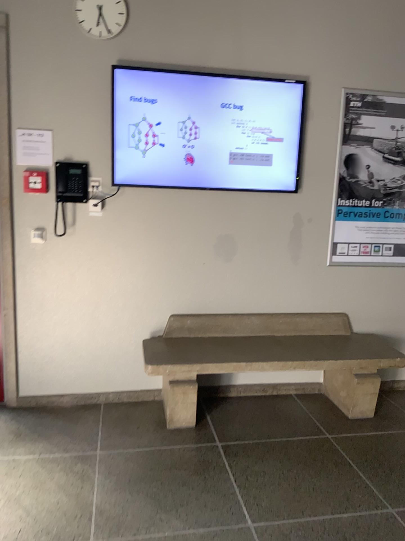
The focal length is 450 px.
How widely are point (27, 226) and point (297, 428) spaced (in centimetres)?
214

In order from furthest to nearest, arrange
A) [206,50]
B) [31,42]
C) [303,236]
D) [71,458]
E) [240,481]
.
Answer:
[303,236]
[206,50]
[31,42]
[71,458]
[240,481]

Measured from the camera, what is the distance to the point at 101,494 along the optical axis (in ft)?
7.17

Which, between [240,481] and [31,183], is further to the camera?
[31,183]

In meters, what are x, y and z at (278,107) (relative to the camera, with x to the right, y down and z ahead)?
(0.50, -1.07, 3.02)

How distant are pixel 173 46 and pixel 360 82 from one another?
51.7 inches

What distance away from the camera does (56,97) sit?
9.22 feet

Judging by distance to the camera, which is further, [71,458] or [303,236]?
[303,236]

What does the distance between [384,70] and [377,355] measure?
196cm

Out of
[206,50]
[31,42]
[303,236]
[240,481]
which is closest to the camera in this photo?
[240,481]

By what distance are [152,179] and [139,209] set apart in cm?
22

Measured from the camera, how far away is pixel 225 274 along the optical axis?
10.5 ft

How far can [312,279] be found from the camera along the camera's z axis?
10.9 ft

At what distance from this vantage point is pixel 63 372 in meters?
3.09

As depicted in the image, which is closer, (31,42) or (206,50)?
(31,42)

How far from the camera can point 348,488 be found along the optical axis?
90.2 inches

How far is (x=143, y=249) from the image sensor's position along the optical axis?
10.0ft

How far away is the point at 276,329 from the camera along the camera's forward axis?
319 cm

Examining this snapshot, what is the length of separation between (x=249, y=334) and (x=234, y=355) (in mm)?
335

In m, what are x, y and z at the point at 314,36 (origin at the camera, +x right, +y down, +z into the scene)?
(0.74, -1.55, 3.03)

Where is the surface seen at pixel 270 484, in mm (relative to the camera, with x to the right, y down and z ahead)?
(338, 1088, 2299)

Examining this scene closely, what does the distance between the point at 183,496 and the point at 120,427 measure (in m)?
0.79

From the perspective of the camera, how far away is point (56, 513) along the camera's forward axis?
2.06m
